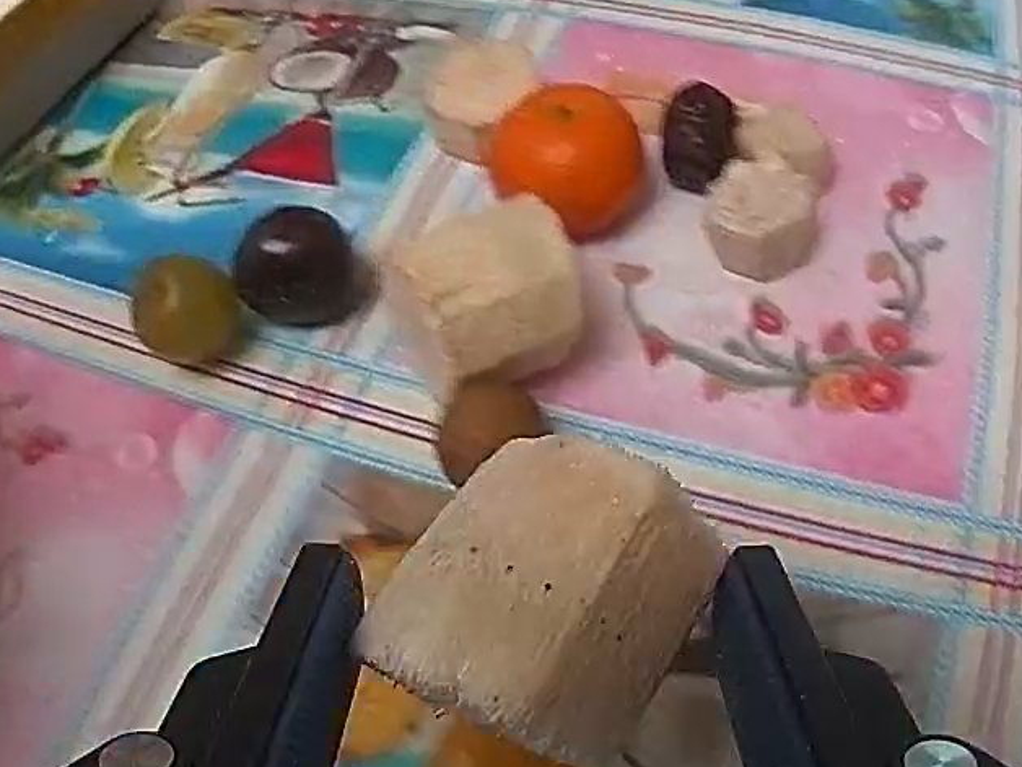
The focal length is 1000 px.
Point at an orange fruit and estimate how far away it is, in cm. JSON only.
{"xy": [565, 145], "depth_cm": 21.3}
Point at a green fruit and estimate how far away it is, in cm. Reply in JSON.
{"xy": [186, 306], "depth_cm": 19.9}
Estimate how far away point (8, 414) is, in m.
0.210
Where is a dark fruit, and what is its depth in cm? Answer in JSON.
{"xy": [293, 256], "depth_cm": 20.6}
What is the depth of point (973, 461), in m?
0.182
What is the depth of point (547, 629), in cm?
9.9
